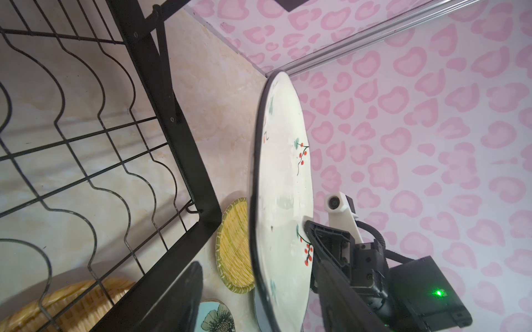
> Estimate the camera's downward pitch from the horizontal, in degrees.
27
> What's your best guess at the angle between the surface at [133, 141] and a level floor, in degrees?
1
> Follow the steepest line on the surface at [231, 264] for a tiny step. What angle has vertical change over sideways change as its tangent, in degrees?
10
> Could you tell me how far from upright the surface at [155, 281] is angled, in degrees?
8
